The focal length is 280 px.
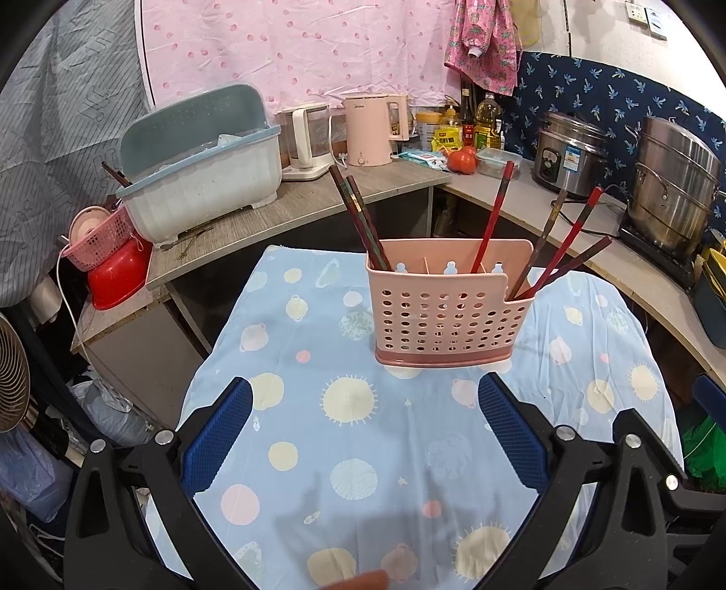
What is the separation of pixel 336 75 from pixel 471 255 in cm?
81.7

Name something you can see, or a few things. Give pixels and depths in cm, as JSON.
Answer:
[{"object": "blue-white dish rack", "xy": [199, 172], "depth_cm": 46.5}, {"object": "pink perforated utensil holder", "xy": [447, 312], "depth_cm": 27.7}, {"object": "blue patterned cloth", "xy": [317, 408], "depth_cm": 30.4}]

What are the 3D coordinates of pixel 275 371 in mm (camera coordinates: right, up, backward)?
(-116, -100, -344)

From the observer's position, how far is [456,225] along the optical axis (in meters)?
0.92

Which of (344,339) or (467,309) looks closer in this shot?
(467,309)

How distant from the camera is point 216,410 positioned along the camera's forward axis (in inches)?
3.08

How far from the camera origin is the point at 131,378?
54.8 centimetres

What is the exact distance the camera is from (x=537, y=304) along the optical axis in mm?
381

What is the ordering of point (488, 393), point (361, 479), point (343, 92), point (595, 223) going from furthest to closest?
1. point (343, 92)
2. point (595, 223)
3. point (361, 479)
4. point (488, 393)

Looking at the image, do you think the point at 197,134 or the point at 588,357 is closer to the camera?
the point at 588,357

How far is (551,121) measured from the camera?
584mm

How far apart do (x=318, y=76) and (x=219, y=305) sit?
0.83m

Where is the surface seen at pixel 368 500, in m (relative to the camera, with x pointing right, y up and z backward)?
(0.005, -0.203, -0.222)

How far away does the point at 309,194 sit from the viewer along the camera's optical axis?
0.65m

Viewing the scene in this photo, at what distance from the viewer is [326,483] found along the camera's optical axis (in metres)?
0.24

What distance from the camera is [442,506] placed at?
0.683 ft

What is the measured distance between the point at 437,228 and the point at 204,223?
0.75m

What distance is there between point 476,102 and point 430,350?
3.554 feet
